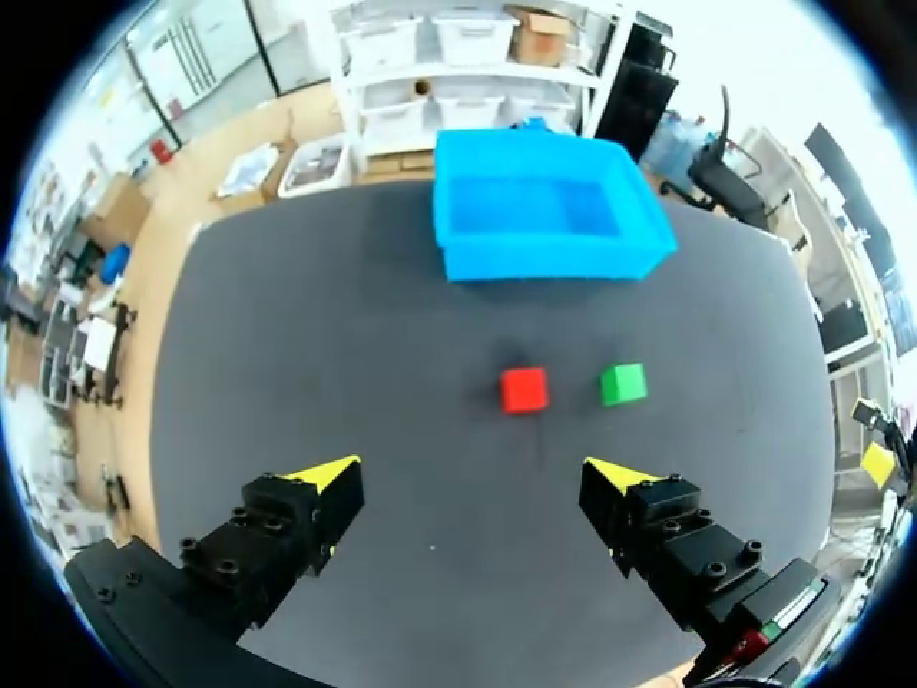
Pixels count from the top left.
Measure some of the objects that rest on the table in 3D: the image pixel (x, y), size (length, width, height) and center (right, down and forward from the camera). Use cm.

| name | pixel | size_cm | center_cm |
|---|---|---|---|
| green cube | [619, 384] | [3.4, 3.2, 2.9] | [14.6, 3.8, 24.2] |
| blue plastic bin | [509, 204] | [23.7, 17.6, 6.9] | [9.5, -15.3, 28.4] |

